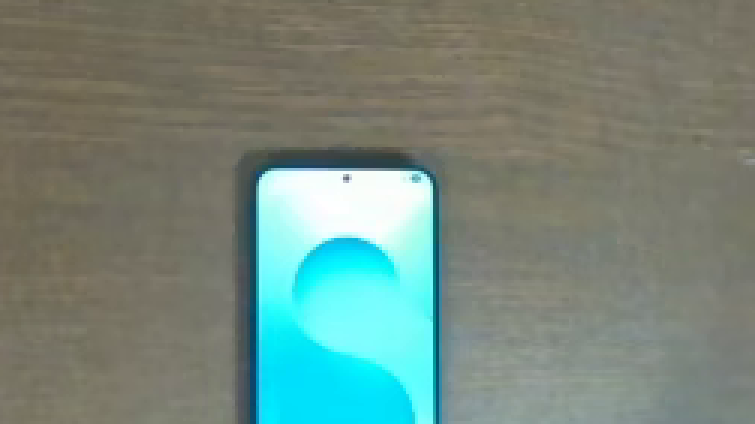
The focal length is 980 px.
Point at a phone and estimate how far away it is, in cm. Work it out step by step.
Position in the image: (344, 302)
Edge pixels: (251, 366), (437, 366)
Apparent size = 437 - 251 = 186 px
Physical size ~ 7.5 cm
Depth = focal length * physical size / apparent size = 980 * 7.5 / 186 = 39.5 cm
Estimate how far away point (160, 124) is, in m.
0.385
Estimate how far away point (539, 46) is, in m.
0.420
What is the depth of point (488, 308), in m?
0.410
